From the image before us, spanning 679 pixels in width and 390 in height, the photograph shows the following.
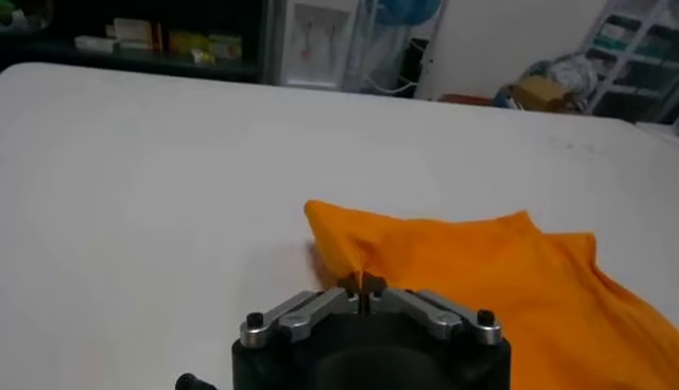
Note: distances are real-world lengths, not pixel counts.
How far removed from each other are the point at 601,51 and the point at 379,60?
4.759ft

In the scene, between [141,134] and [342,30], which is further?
[342,30]

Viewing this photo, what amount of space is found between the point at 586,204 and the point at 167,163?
516 millimetres

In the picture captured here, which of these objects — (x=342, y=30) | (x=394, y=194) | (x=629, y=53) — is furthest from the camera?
(x=629, y=53)

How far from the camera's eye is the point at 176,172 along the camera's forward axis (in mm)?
345

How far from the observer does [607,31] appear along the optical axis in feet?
7.019

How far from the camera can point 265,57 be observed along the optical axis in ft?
5.266

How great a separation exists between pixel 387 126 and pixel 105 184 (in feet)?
1.215

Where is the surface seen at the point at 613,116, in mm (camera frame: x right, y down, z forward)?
(1855, -573, 2346)

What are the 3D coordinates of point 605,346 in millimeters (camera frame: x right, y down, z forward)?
(202, 110, 263)

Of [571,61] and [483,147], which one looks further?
[571,61]

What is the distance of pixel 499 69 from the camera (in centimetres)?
219.9

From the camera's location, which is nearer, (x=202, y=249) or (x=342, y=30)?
(x=202, y=249)

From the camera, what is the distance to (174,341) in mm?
213

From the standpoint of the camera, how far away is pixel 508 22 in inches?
79.79

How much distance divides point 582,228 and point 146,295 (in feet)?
1.492

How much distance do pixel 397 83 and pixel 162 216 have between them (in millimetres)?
1889

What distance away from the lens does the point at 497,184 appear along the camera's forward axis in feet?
1.484

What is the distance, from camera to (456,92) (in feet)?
7.299

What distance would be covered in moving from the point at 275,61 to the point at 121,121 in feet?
4.075

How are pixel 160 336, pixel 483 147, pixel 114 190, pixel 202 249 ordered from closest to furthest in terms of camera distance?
pixel 160 336, pixel 202 249, pixel 114 190, pixel 483 147

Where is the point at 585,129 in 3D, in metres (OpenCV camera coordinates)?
(0.507, -0.146, 0.717)

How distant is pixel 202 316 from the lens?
0.754ft
